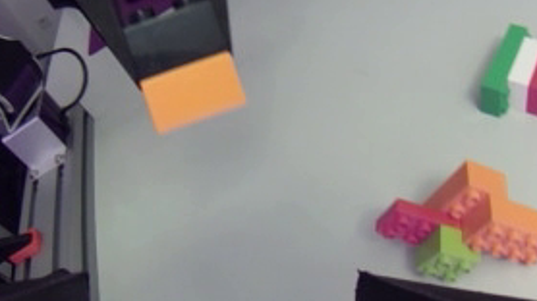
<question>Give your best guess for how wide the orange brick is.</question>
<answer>1.9 cm</answer>
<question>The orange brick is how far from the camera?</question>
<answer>14.3 cm</answer>
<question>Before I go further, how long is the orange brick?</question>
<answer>3.2 cm</answer>
